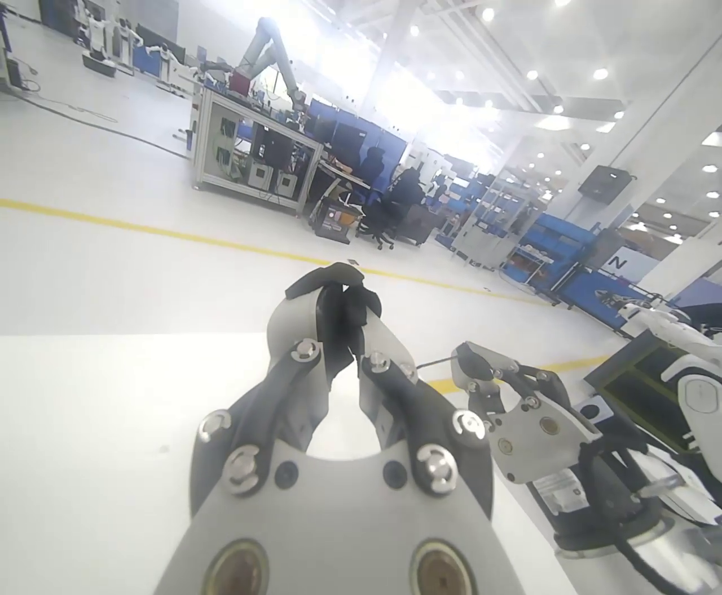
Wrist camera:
Where along the depth axis is the point at (152,79), counting from the camera (metres)? Answer: 6.97
How much farther from the camera is the point at (134,134) than the point at (276,253) (metres)? Answer: 1.08
Compute the depth of the point at (333,132) in camera coordinates. (Unit: metres) Answer: 3.08
The point at (538,43) to the point at (276,253), how far (metres)? Answer: 8.89
How far does the camera sit from the point at (538,43) (metres)? Answer: 6.23
farther from camera: the point at (553,343) than the point at (575,314)? Yes or no? Answer: no
Compute the norm of the vector from the point at (134,134) to the point at (553,343). (Unit: metres) Answer: 6.34
